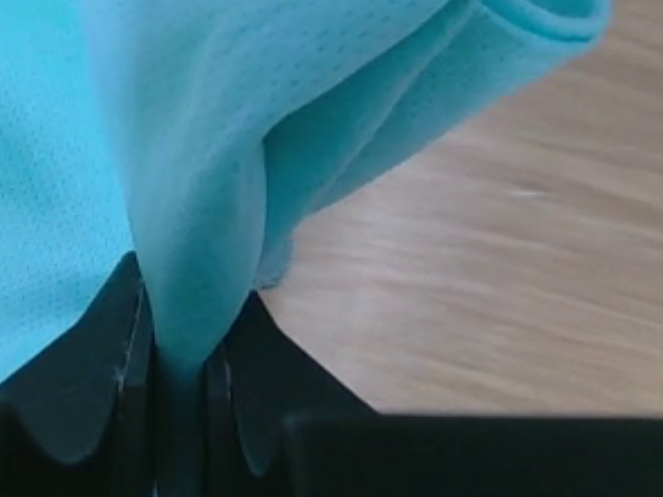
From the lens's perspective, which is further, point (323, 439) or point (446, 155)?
point (446, 155)

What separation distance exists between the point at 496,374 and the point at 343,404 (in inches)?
5.75

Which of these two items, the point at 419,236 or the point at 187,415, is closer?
the point at 187,415

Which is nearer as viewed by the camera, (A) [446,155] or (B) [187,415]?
(B) [187,415]

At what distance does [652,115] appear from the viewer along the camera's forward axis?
20.3cm

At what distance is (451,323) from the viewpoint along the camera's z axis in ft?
0.723

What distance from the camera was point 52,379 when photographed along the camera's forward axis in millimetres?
87

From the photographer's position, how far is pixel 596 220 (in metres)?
0.212

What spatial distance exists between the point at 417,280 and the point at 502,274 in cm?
2.0

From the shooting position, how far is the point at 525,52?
0.494 feet

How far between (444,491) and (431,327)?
0.187 metres

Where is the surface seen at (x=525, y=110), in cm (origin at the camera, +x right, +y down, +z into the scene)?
(4.2, -3.1, 20.1)

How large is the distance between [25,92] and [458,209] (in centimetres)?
10.1

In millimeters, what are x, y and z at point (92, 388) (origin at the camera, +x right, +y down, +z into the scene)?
(-23, 14, 85)

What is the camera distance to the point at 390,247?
0.212 metres

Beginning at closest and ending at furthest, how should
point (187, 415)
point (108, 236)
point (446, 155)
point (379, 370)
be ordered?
point (187, 415)
point (108, 236)
point (446, 155)
point (379, 370)

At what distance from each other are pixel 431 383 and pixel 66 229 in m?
0.100

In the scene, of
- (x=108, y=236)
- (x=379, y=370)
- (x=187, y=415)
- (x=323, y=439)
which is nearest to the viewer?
(x=323, y=439)

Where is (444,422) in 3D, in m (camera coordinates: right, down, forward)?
(0.004, 0.007, 0.037)

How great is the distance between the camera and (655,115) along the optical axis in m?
0.203

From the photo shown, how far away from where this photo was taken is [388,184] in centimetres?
20.6

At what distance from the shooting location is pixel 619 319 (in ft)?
0.728
